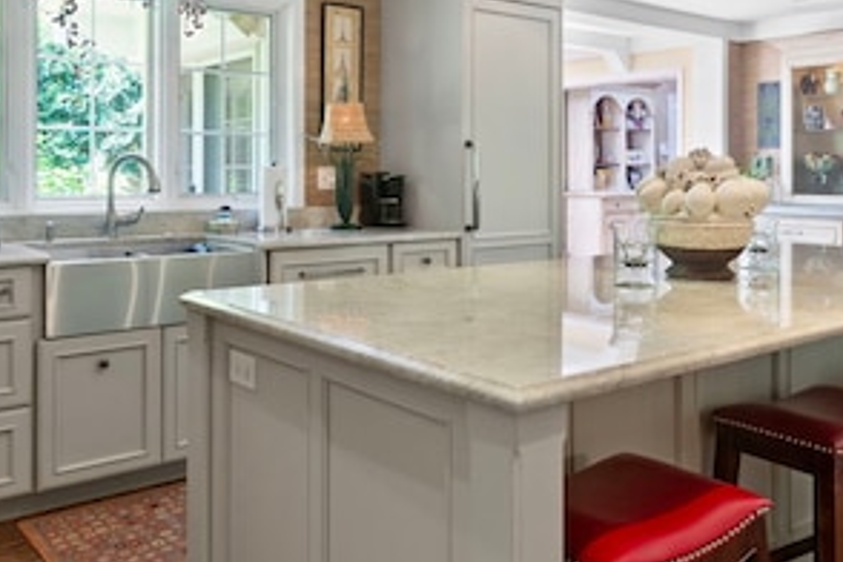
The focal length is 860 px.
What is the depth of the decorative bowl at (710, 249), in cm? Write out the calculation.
Opposite edges: (654, 232), (751, 235)
True size ≈ 26.7 cm
Size in pixels = √((751 - 654)² + (235 - 232)²) = 97 px
Distance = focal length · true size / size in pixels = 860 · 26.7 / 97 = 236.7 cm
